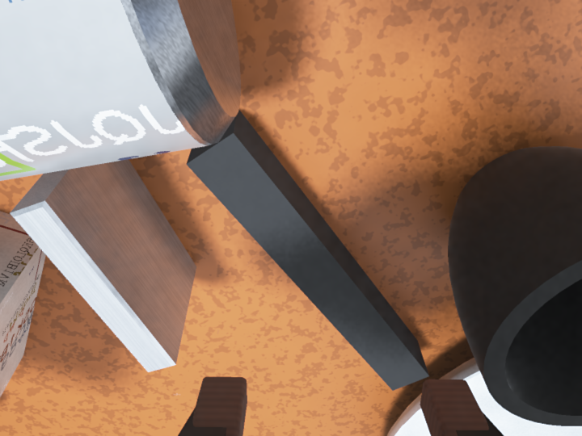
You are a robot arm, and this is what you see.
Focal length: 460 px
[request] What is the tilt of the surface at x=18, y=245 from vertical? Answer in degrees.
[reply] 0
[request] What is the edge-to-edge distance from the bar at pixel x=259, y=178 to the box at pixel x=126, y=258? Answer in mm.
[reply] 21
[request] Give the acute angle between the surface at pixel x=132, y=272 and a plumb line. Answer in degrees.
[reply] 0
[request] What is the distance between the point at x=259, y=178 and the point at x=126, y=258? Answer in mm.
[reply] 39
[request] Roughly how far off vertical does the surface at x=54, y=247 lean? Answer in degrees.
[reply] 90
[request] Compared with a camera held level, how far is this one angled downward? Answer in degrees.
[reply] 55
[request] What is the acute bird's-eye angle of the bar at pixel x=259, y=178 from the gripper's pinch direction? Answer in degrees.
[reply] 56
